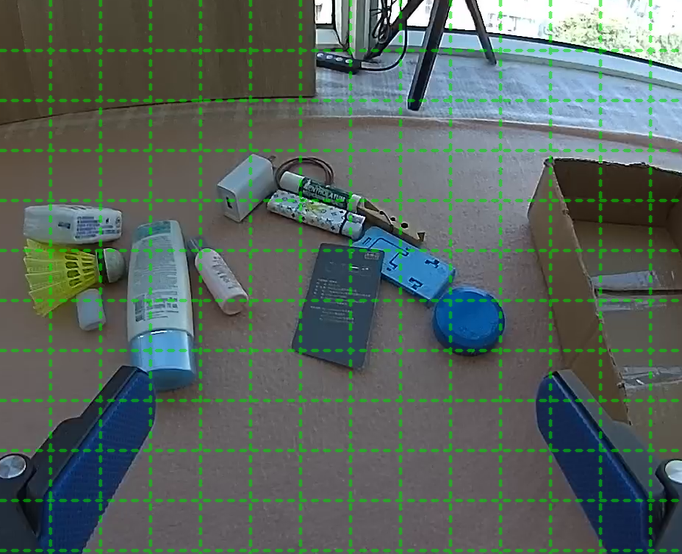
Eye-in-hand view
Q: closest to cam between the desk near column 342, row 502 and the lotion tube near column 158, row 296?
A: The desk.
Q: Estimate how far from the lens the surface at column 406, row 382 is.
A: Approx. 0.287 m.
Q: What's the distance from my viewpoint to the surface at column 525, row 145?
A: Approx. 0.445 m.
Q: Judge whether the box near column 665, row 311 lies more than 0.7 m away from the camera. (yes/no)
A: No.
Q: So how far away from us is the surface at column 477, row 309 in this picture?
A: Approx. 0.305 m.
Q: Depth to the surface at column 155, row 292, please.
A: Approx. 0.294 m.
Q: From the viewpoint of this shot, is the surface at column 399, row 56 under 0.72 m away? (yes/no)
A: Yes.
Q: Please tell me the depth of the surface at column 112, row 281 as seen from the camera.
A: Approx. 0.323 m.
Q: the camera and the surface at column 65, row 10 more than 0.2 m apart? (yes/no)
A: Yes.
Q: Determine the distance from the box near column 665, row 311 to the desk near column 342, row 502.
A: Approx. 0.294 m.
